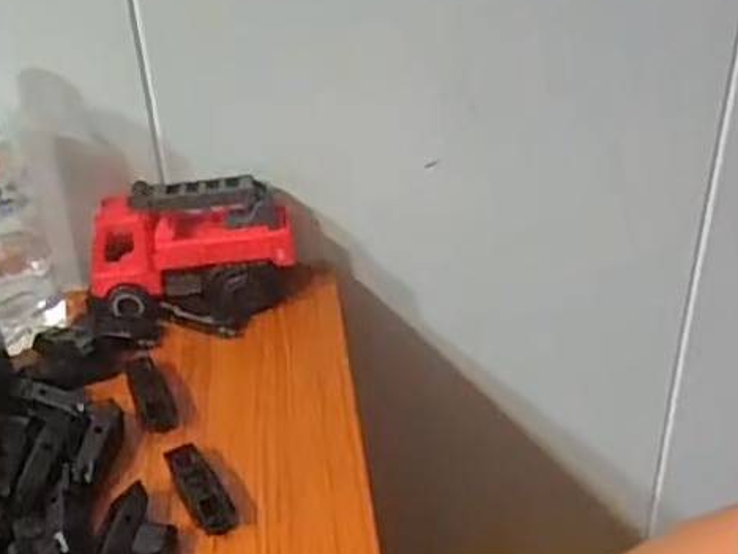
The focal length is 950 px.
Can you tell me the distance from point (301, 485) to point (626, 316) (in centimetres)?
34.2

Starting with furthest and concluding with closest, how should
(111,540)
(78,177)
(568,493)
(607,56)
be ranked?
(568,493), (78,177), (607,56), (111,540)

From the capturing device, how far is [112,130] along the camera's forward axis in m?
0.670

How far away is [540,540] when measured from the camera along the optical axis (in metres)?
0.912

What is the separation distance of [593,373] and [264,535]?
0.384 meters

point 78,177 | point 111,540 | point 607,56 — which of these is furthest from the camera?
point 78,177

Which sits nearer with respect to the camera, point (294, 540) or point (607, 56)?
point (294, 540)

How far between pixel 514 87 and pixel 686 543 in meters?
0.271

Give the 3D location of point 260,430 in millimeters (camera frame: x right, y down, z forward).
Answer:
(-66, 93, 568)

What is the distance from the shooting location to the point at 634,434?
849 mm

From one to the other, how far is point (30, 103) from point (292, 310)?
0.239m

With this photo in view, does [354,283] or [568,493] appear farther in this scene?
[568,493]

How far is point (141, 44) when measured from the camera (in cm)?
75.0

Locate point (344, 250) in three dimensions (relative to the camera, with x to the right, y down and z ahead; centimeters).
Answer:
(-1.9, -2.0, 72.6)

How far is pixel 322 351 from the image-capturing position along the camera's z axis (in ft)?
2.114

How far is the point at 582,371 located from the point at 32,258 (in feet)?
1.461

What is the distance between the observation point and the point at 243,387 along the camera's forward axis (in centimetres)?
59.9

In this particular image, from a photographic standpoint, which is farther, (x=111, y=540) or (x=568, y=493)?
(x=568, y=493)

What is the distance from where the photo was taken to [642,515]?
2.984 ft

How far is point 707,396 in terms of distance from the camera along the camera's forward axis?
0.795 metres

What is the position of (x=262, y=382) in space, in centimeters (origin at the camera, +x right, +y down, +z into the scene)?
(-6.9, 6.8, 60.7)

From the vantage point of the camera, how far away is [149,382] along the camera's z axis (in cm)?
59.7

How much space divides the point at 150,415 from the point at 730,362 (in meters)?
0.466
